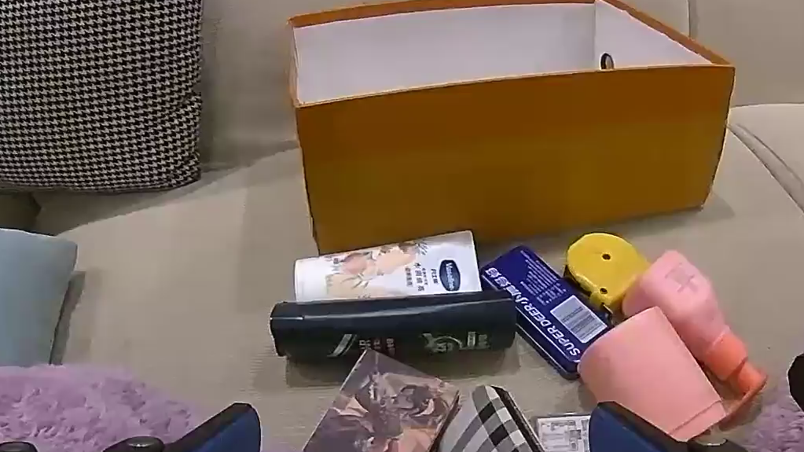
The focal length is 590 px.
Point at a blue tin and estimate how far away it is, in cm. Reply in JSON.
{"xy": [542, 309], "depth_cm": 34.3}
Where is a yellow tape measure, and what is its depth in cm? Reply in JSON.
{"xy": [602, 264], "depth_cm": 35.8}
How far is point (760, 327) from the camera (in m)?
0.340
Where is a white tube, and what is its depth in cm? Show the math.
Location: (387, 266)
Endpoints: (293, 277), (477, 261)
Apparent size = √((477 - 293)² + (277 - 261)²) = 185 px
Physical size ≈ 11.5 cm
Depth = focal length · physical size / apparent size = 590 · 11.5 / 185 = 36.7 cm
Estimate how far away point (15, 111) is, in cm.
38.9
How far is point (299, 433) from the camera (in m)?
0.305
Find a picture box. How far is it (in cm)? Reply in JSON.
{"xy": [383, 421], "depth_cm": 28.8}
